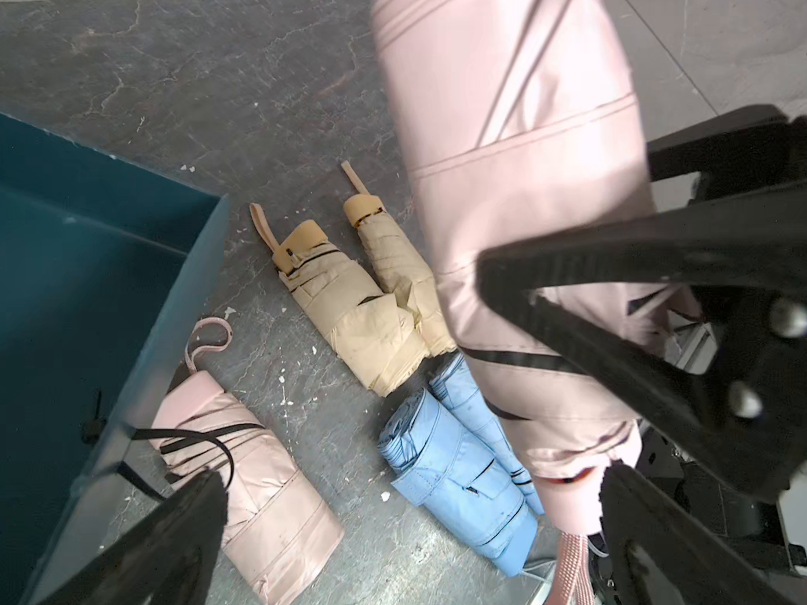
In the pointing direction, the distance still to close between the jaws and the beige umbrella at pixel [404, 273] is 0.274 meters.
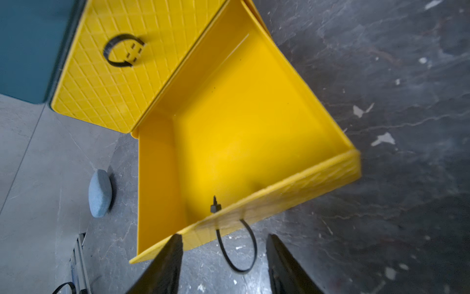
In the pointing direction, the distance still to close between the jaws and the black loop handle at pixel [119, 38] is 0.086 meters.
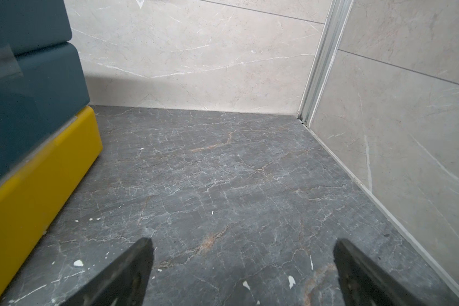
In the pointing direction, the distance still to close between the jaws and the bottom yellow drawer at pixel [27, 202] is 0.062 meters.
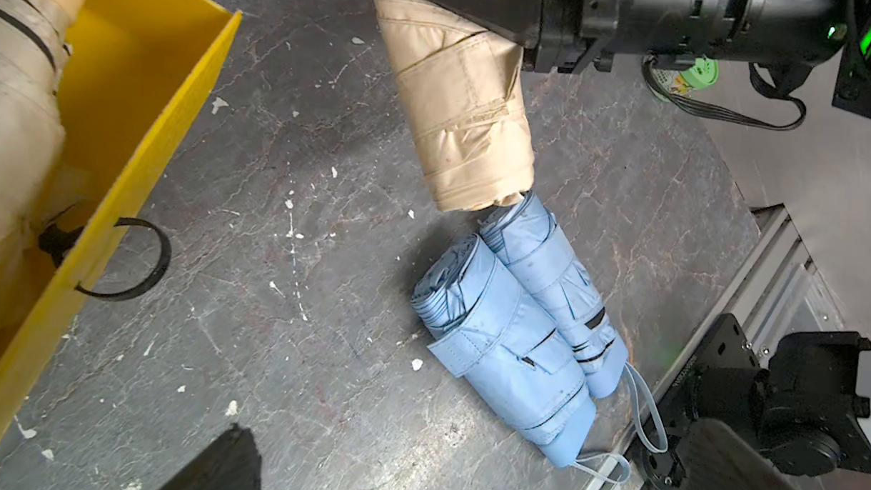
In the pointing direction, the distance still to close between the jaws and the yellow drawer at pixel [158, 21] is 0.147 meters.
